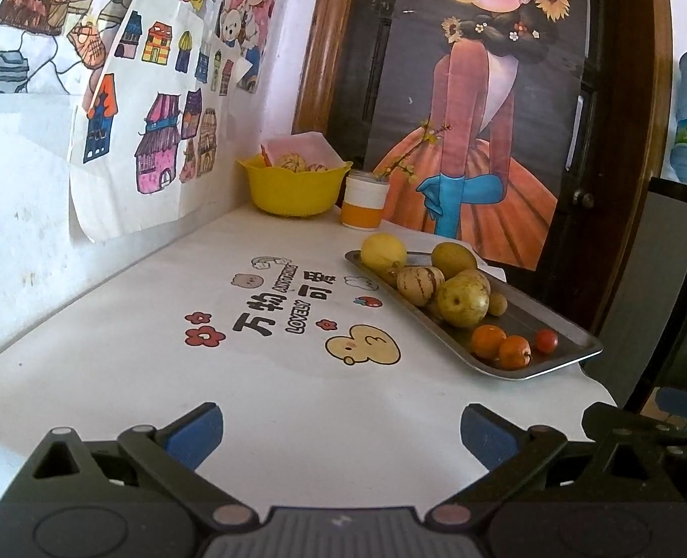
Could you tell me how far apart the spot at pixel [386, 464] and the spot at pixel [598, 349] really are, in m? No need to be exact. My estimate is 0.28 meters.
How much distance separates the camera from the spot at pixel [386, 464], in m? No need to be exact. Its depth is about 0.18 meters.
distance camera the spot at pixel [208, 189]
(Unit: m) No need to be exact. Estimated at 0.54 meters.
How far are the spot at pixel [223, 284] and the spot at pixel [208, 189] from each other, in m? No need to be exact. About 0.24 meters.
Could you check if the spot at pixel [334, 29] is closer to the camera than 2 meters? Write 1 for yes and 0 for no. 1
How far into the scene is the spot at pixel [407, 159], counting from the camera, in m? No need to be exact. The camera is 0.99 meters from the spot at pixel [407, 159].
Checking: how far is the spot at pixel [598, 349] from my camera right now, in m? No need to be exact. The spot at pixel [598, 349] sits about 0.32 meters away.
